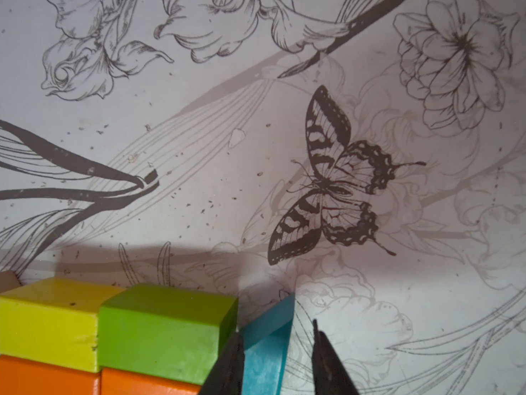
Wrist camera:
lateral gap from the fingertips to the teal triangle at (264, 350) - left by 6 mm
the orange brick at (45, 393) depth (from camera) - 122 mm
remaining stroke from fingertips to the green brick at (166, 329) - 14 mm
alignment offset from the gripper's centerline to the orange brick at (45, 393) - left by 118 mm and down by 45 mm
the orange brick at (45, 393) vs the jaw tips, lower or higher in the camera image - lower
